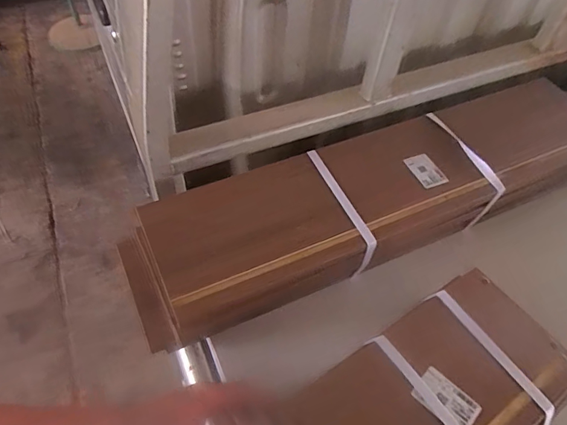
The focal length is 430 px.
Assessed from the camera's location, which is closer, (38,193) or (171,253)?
(171,253)

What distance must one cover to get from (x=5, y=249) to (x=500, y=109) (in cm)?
186.7

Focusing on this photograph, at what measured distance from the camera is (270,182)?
1.950 ft

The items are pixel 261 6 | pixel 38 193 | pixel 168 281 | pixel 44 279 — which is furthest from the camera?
pixel 38 193

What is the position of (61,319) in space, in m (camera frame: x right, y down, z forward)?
(-0.826, 0.397, 1.589)

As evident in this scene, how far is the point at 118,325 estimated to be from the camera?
5.138 feet

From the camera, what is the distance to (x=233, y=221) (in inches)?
21.82

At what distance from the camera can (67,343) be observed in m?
1.51

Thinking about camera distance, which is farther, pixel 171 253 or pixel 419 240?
pixel 419 240

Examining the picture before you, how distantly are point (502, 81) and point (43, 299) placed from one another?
1670mm

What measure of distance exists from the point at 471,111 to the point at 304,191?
0.33 meters

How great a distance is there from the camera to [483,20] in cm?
81.7

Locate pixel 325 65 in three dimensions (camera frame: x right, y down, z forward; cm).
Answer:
(7.0, -24.9, 73.8)

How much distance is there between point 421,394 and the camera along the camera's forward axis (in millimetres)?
445

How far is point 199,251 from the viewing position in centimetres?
52.8

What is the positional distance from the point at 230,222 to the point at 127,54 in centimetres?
46.6

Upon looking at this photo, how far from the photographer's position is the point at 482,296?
1.689ft

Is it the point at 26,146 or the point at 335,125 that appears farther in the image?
the point at 26,146

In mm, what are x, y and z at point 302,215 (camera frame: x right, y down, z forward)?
(24, 4, 569)

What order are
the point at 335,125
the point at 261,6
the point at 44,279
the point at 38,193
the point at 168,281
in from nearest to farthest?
the point at 168,281 < the point at 261,6 < the point at 335,125 < the point at 44,279 < the point at 38,193

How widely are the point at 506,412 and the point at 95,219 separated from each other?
179.4 cm

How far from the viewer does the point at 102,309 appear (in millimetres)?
1621

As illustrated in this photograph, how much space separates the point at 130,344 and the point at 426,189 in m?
1.28
